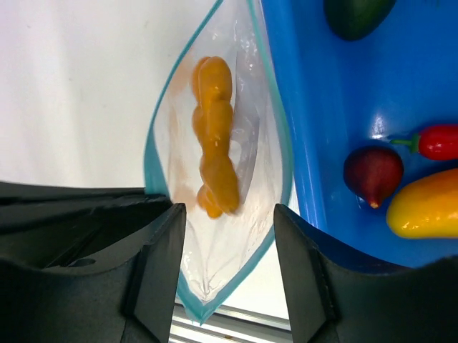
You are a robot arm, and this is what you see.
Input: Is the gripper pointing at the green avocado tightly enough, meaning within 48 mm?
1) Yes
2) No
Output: 2) No
